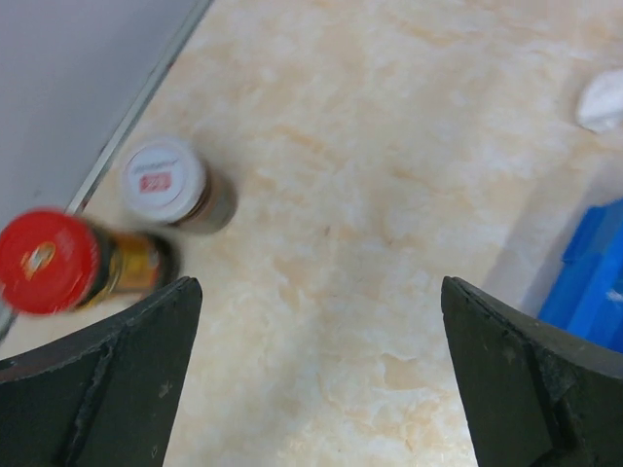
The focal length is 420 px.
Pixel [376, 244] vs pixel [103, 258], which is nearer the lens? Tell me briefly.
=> Pixel [103, 258] is closer to the camera.
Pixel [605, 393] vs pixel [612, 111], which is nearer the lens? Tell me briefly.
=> Pixel [605, 393] is closer to the camera.
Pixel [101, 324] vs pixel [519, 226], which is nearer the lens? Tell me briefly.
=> Pixel [101, 324] is closer to the camera.
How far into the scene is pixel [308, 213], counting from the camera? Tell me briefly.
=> Approximately 375 mm.
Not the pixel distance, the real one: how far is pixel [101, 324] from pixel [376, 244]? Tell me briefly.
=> 284 mm
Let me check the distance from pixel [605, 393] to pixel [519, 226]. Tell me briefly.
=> Best guess: 319 mm.
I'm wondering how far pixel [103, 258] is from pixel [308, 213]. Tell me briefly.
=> roughly 171 mm
